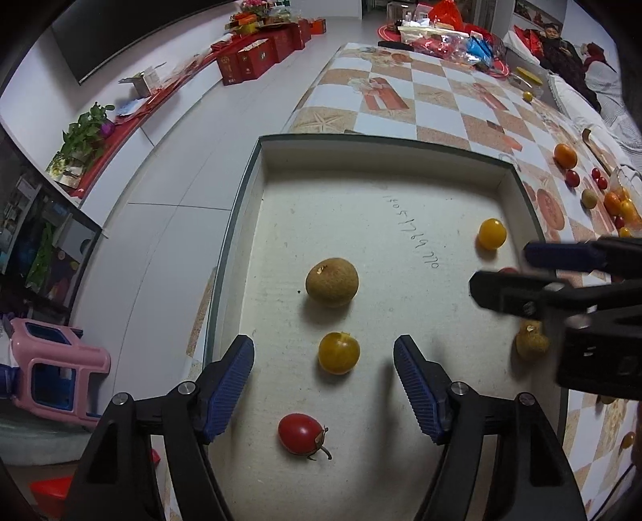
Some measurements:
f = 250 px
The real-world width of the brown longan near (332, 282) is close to 3 cm.
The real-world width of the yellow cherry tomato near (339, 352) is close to 2 cm.
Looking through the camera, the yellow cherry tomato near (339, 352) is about 12 cm away.
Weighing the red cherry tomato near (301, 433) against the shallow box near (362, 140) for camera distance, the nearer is the red cherry tomato.
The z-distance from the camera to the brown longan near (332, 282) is 12 cm.
